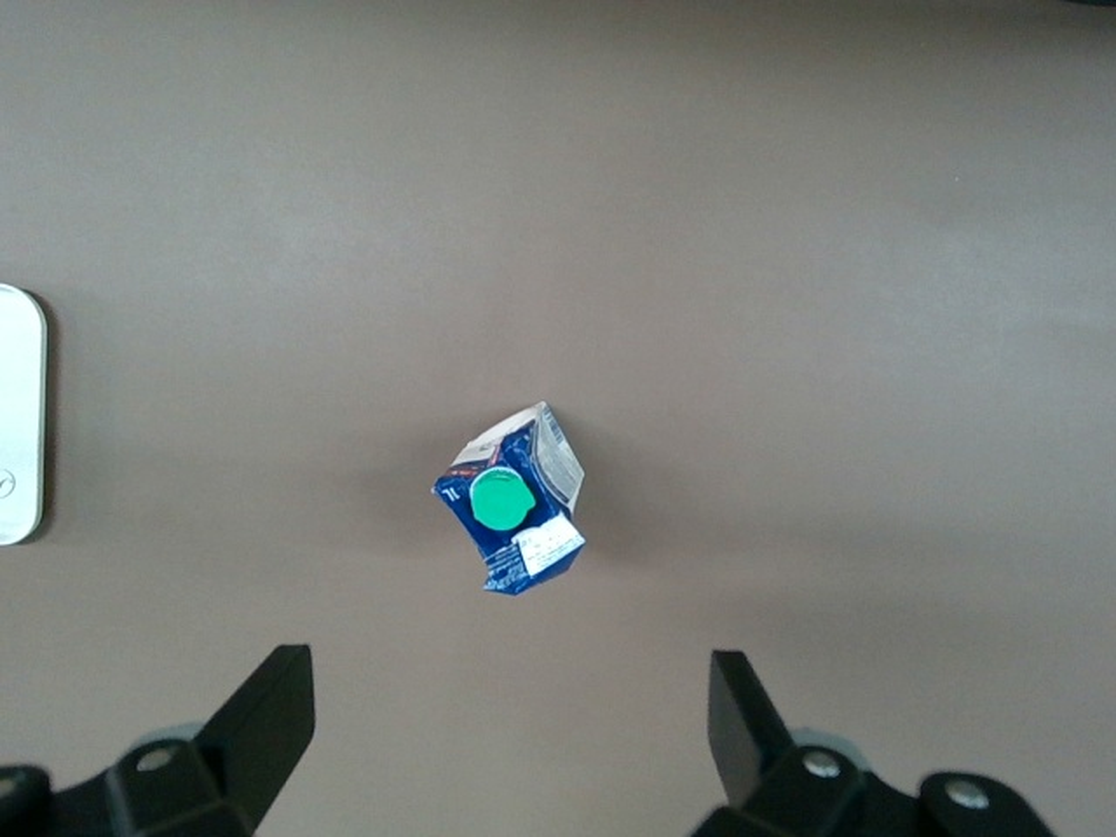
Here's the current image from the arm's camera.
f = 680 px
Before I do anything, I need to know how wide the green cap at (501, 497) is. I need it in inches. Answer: 1.3 inches
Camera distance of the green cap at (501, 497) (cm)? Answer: 36.7 centimeters
